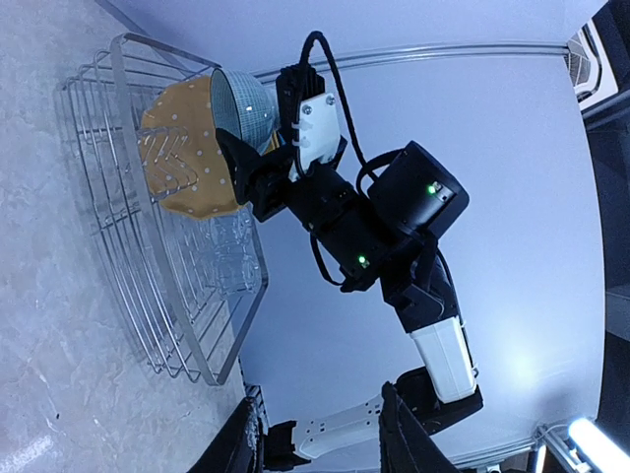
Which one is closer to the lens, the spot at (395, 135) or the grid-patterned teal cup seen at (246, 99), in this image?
the grid-patterned teal cup seen at (246, 99)
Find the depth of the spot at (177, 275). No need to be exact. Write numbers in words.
fifty-two centimetres
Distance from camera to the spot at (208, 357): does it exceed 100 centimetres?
no
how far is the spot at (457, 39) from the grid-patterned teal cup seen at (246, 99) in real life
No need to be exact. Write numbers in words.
sixty-four centimetres
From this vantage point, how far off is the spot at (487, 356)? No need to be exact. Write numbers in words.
seventy-three centimetres
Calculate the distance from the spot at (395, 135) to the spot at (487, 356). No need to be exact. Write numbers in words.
fifty-six centimetres
